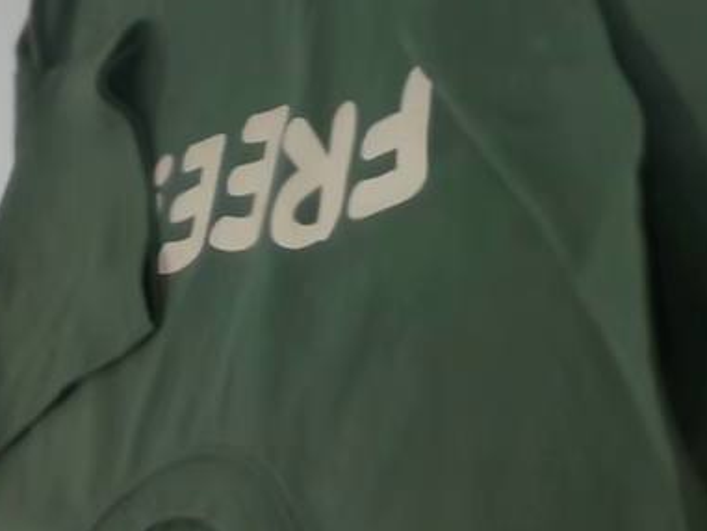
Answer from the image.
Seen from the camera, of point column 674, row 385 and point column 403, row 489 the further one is point column 403, row 489.
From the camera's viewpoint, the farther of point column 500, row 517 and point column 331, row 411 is point column 331, row 411.
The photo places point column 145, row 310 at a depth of 44.2 centimeters.
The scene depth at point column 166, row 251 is 44.7 centimeters.
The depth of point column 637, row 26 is 27.9 centimeters.
